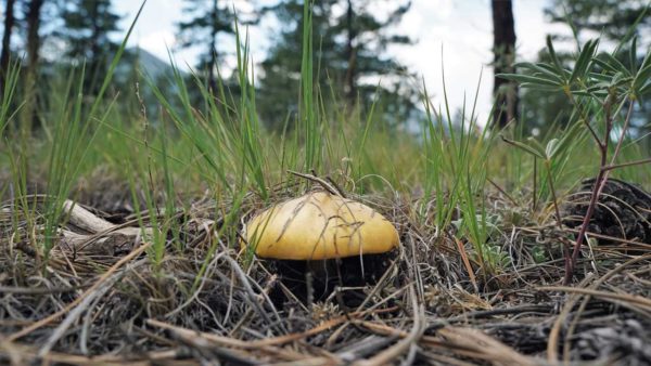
please estimate depth for the green leaf seen at <528, 79>
Answer:
33.6 centimeters.
Depth to the plant stem seen at <598, 182>, please.
Answer:
32.3 centimeters.
How far off is the spot at pixel <285, 269> from whoever took this picture?
Answer:
36.7 centimeters.
